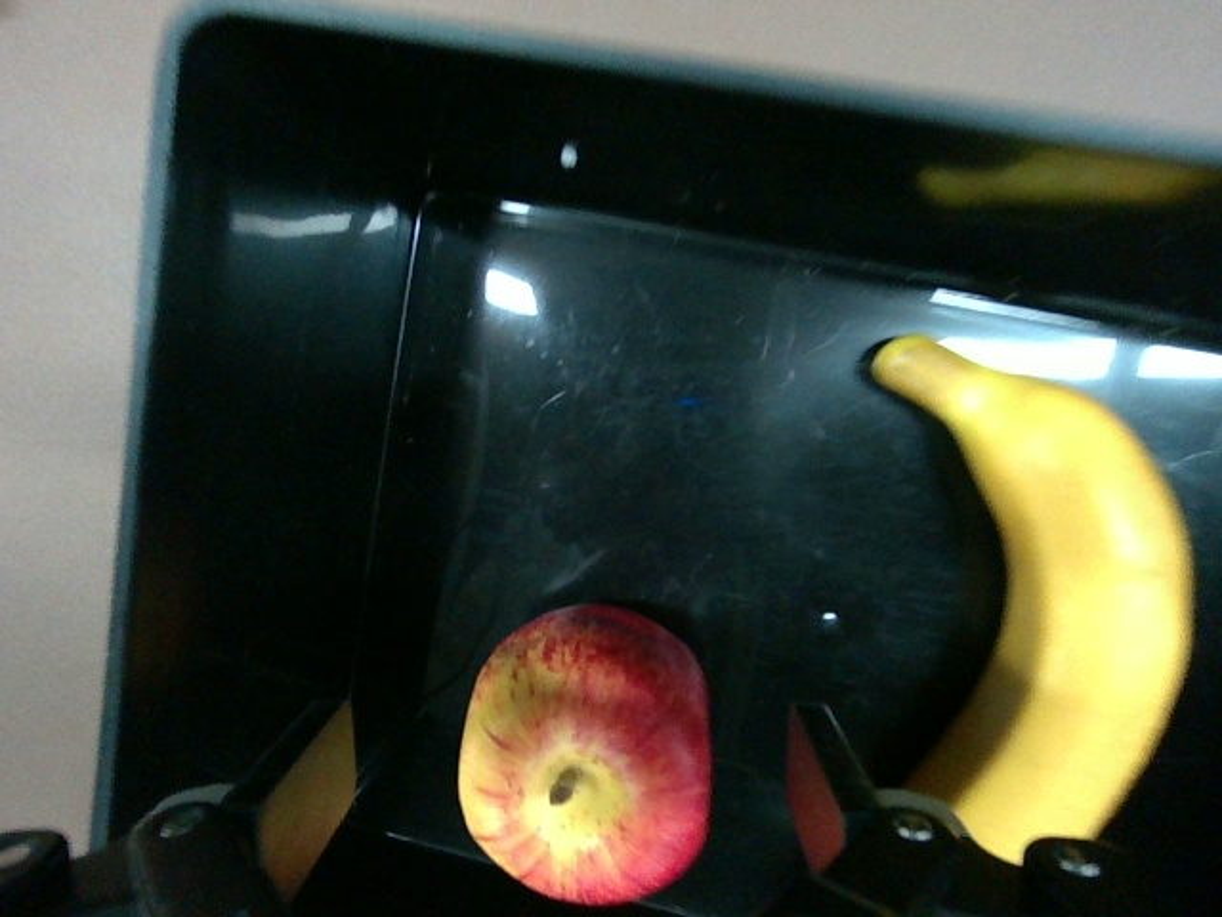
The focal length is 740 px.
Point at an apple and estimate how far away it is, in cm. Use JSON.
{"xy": [587, 749], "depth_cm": 17.4}
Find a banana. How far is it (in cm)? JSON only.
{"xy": [1051, 744], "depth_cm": 18.1}
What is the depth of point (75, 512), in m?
0.264
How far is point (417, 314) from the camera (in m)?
0.233
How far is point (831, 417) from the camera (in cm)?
22.0
